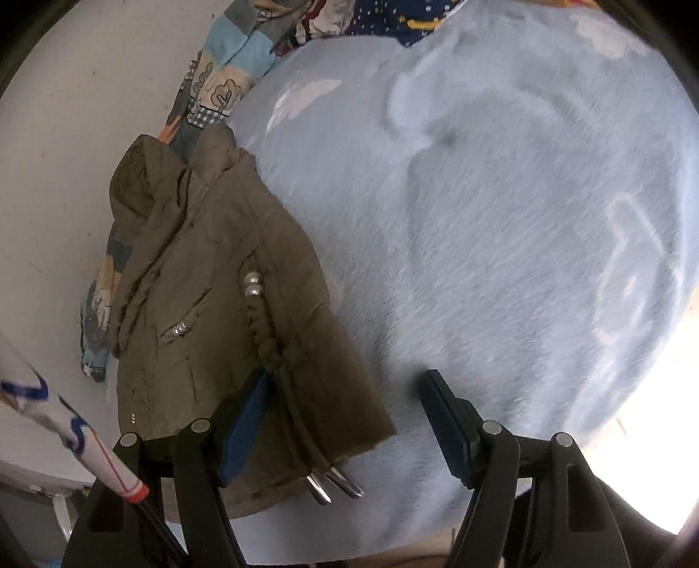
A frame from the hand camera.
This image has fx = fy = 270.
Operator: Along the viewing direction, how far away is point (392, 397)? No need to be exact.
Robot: Approximately 5 in
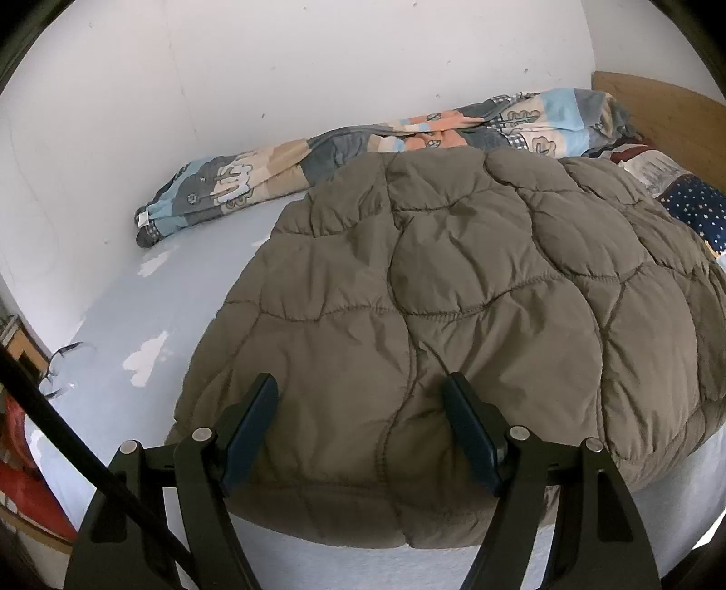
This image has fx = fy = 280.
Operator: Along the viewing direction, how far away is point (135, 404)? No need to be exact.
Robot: Approximately 10 in
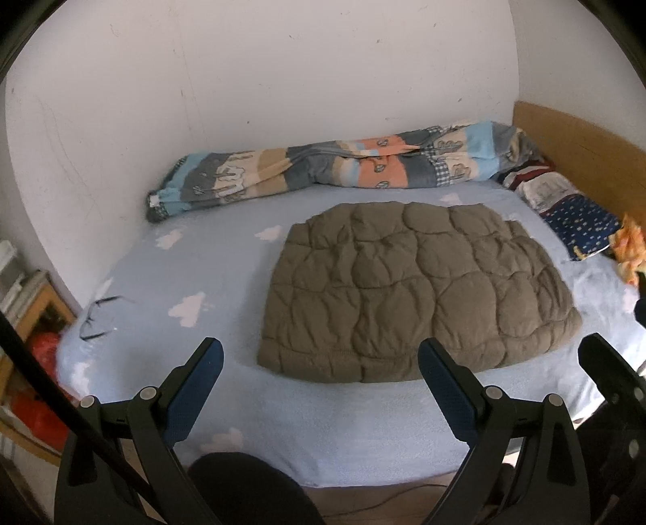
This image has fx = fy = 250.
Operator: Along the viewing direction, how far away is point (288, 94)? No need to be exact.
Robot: Approximately 42 in
